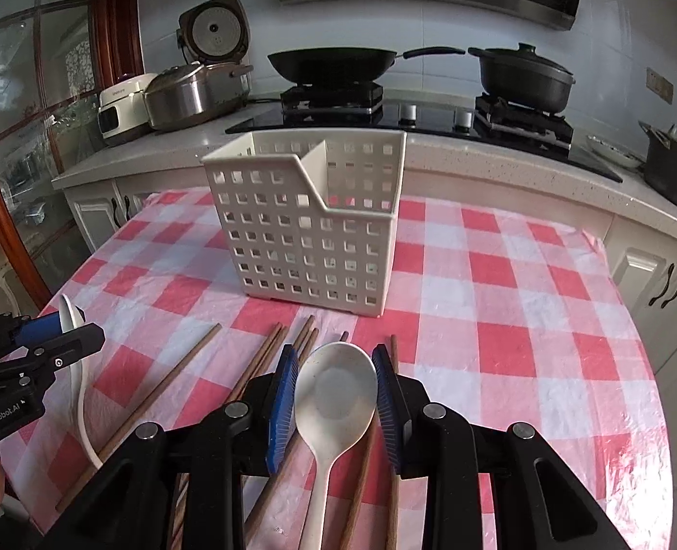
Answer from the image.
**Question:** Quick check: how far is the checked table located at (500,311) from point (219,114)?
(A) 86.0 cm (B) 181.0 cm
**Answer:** A

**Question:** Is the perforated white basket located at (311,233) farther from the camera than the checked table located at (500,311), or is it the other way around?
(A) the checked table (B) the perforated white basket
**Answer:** A

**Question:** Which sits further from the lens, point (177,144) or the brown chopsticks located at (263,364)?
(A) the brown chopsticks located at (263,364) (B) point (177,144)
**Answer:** B

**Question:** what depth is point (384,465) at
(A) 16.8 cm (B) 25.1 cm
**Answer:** A

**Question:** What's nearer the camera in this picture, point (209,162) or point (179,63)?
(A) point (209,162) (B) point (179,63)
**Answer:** A

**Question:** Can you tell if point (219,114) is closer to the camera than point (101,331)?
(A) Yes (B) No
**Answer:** B

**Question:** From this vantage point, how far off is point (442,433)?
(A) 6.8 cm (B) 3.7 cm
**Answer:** A

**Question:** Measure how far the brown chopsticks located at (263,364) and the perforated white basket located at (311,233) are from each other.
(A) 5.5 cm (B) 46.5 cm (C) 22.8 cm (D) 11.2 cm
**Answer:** D

